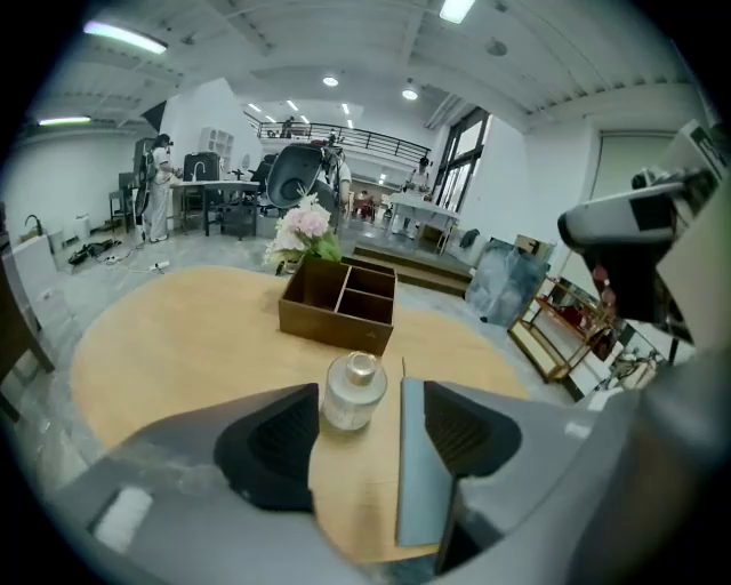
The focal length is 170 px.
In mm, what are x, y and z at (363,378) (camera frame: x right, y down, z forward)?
(-6, 77, 154)

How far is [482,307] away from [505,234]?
1.203 metres

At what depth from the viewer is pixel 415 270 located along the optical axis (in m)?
2.040

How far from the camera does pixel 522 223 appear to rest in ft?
5.207

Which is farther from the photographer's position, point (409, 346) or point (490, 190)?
point (490, 190)

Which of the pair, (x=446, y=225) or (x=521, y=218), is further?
(x=446, y=225)

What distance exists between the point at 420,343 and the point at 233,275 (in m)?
0.500

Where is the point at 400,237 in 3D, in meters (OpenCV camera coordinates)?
(0.569, -1.130, 3.123)

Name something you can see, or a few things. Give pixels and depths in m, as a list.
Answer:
- metal cap (361, 367): 0.157 m

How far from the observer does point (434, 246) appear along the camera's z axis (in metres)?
3.249

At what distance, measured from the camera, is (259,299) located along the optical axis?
13.36 inches

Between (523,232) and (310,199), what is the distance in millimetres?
2405

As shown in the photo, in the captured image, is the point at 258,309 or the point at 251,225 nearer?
the point at 258,309

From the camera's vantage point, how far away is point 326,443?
0.515ft

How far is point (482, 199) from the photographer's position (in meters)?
2.402

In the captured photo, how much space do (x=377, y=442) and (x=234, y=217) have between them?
9.654ft

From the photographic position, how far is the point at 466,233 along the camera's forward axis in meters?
2.311

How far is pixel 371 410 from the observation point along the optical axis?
0.163m
